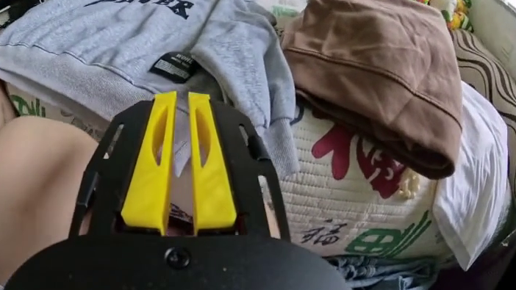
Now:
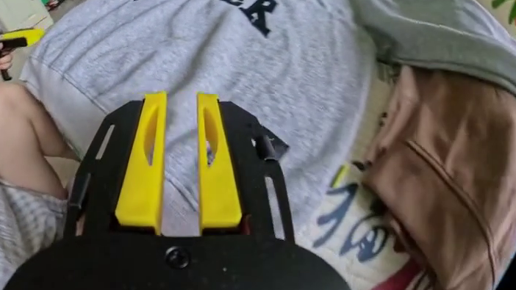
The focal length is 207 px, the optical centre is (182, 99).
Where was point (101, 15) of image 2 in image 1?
[57, 15]
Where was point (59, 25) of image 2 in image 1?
[20, 22]
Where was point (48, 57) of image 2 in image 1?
[13, 40]
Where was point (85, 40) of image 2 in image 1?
[47, 26]
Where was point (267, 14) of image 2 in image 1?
[186, 8]
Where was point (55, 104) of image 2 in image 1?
[22, 68]
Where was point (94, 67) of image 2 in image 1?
[59, 39]
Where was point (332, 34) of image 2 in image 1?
[232, 16]
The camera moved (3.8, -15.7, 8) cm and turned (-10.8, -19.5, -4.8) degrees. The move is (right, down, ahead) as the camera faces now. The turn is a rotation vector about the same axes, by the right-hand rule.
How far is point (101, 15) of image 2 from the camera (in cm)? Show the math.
Same point in image 1: (57, 15)
Lens distortion: too large to triangulate
Estimated depth ≈ 44.3 cm
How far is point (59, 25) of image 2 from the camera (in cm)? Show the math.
Same point in image 1: (20, 22)
Lens distortion: too large to triangulate
Estimated depth ≈ 43.6 cm
